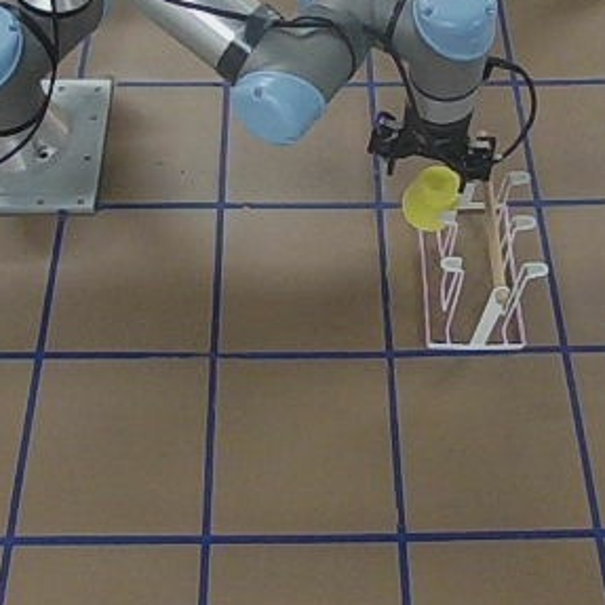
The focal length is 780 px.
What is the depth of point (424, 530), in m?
0.95
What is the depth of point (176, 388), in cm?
103.8
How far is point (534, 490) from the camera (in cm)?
97.2
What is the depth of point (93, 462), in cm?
99.4
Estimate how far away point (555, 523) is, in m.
0.95
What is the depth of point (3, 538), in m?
0.95
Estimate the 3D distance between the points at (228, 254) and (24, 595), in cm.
50.9
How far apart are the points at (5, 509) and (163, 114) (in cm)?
63.5
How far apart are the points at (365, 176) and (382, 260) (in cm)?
15.1
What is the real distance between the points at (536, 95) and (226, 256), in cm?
58.1
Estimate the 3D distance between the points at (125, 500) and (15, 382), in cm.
22.4
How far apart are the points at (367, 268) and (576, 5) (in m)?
0.66
